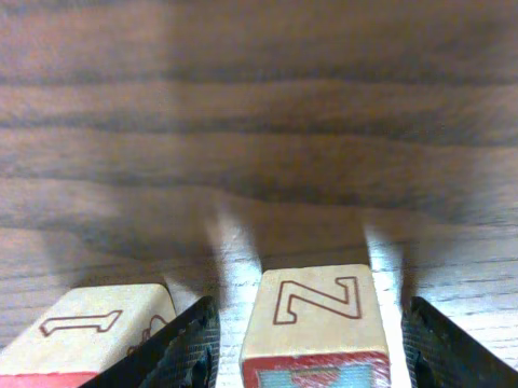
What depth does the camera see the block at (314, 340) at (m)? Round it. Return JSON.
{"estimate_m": 0.07}
